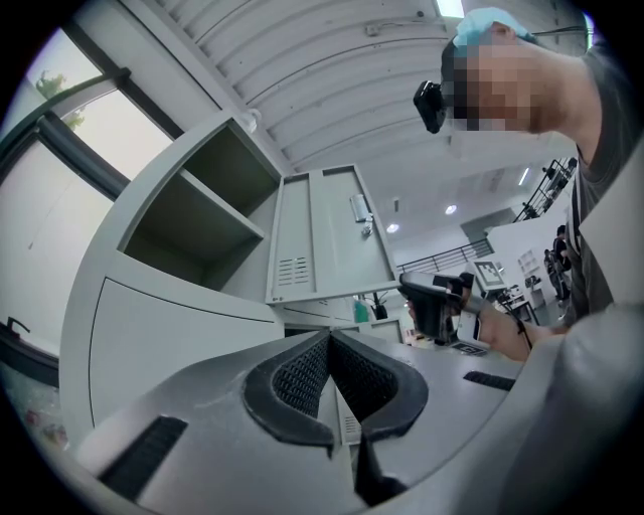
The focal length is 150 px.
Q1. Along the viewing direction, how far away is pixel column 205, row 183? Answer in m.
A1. 0.412

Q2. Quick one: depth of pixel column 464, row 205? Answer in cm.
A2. 456.9

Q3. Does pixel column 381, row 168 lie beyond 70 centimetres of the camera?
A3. Yep.

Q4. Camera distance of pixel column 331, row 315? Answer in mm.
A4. 526

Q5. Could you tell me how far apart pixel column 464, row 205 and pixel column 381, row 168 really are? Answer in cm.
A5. 573.4

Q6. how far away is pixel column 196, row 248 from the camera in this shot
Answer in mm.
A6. 404

